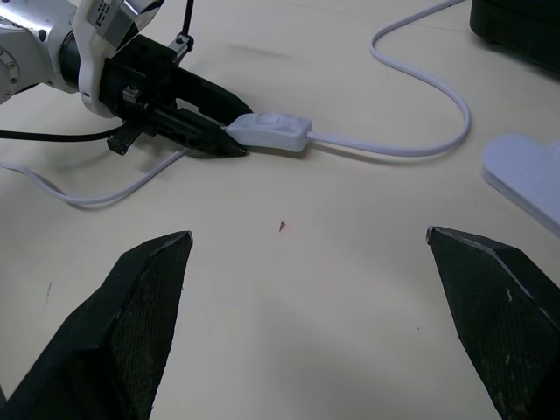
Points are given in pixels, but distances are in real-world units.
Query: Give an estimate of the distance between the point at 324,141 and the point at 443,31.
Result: approximately 16 centimeters
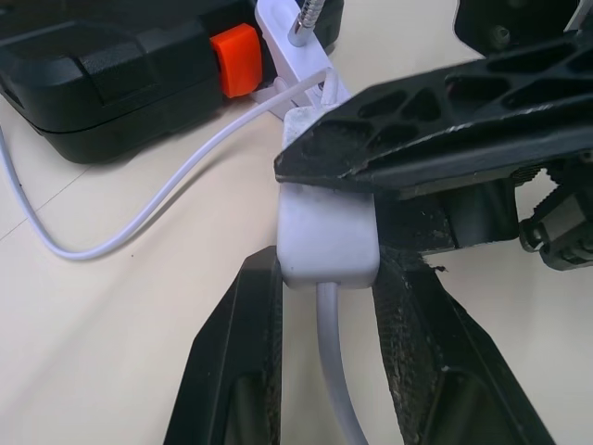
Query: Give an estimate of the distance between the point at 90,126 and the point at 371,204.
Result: approximately 18 centimeters
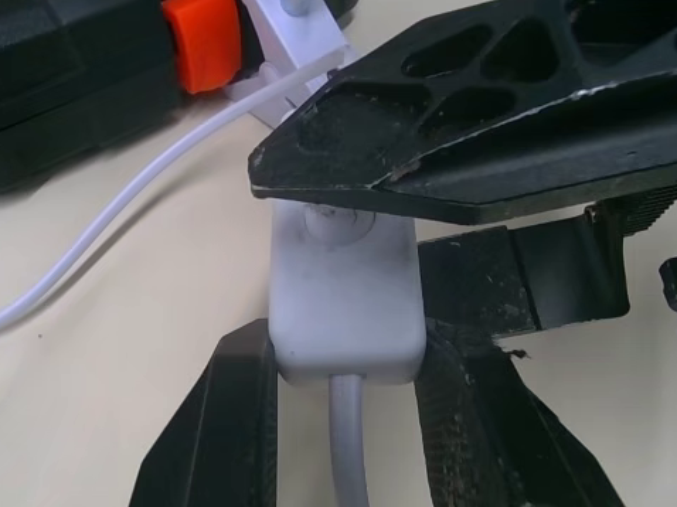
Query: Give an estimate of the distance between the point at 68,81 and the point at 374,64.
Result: approximately 16 centimeters
